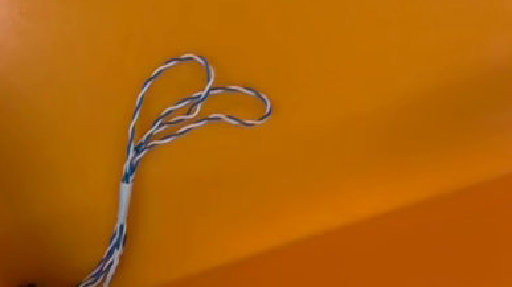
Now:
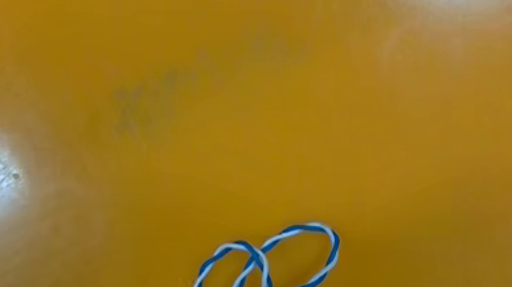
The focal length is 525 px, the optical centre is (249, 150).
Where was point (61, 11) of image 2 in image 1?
out of view
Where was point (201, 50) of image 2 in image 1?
out of view
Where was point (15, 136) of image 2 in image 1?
out of view
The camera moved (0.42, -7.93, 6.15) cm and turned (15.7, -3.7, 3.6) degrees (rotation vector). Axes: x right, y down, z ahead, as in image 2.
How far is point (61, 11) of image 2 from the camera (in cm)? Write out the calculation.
Match in image 1: out of view, so can't triangulate
Depth by eye ≈ 13.6 cm
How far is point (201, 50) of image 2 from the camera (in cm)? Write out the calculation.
Match in image 1: out of view, so can't triangulate
Depth by eye ≈ 13.5 cm
